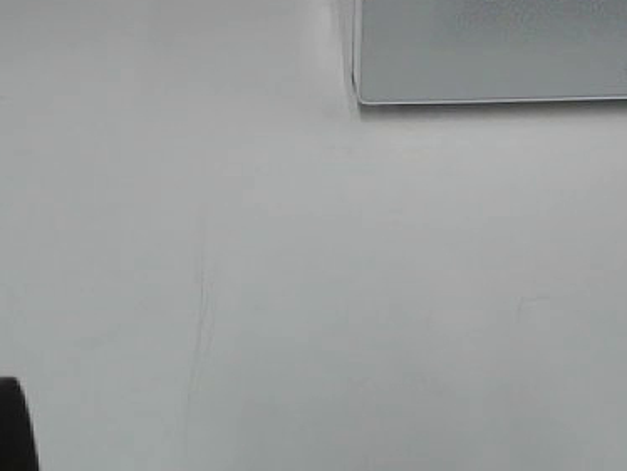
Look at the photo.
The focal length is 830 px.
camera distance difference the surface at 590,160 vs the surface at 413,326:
72 mm.
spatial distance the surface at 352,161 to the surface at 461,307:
125 mm.
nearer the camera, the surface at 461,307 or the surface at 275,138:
The surface at 461,307.
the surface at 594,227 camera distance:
463 mm.
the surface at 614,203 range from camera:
474 mm.
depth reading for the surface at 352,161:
508 mm.
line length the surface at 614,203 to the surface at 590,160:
37 mm.
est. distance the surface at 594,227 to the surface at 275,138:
203 mm.
